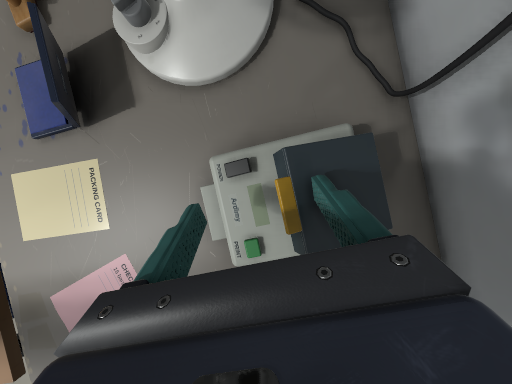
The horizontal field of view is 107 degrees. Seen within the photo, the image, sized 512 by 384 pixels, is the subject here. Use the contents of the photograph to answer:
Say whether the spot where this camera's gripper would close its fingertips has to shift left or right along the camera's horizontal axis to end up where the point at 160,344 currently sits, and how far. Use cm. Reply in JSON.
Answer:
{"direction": "left", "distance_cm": 2.5}

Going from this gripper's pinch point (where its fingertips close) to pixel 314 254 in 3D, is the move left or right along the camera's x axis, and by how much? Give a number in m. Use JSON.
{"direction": "right", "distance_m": 0.019}

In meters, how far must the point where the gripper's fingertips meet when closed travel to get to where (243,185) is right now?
0.061

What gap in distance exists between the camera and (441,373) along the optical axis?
3.2cm

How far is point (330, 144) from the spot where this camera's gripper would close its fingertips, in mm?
77

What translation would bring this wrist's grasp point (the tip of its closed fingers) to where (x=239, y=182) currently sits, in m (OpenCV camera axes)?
(-0.018, -0.017, 0.058)

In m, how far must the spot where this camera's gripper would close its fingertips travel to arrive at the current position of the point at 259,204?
0.057

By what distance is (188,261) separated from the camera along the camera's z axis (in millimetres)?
116

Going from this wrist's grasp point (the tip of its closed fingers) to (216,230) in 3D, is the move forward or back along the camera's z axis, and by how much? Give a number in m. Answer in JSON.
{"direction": "forward", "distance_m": 0.094}

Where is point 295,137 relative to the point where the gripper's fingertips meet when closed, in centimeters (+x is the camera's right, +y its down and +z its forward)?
(4.2, -6.5, 5.1)

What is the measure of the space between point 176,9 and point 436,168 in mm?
358

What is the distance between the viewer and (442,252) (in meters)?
0.243

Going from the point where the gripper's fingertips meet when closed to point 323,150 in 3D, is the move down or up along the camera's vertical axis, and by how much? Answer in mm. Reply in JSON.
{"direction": "up", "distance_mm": 41}

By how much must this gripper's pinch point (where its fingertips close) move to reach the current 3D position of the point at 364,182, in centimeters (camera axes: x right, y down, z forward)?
(9.4, -1.5, 1.4)

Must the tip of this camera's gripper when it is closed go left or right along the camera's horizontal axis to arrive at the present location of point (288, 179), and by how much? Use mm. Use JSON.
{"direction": "right", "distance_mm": 25}

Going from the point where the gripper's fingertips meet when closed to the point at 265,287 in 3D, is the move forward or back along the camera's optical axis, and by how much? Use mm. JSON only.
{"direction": "back", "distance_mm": 97}

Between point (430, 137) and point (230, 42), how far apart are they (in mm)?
264

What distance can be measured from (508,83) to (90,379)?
0.921 feet

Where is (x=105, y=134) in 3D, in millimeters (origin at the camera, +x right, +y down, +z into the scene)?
(-219, -84, 279)

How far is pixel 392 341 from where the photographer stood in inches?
1.48
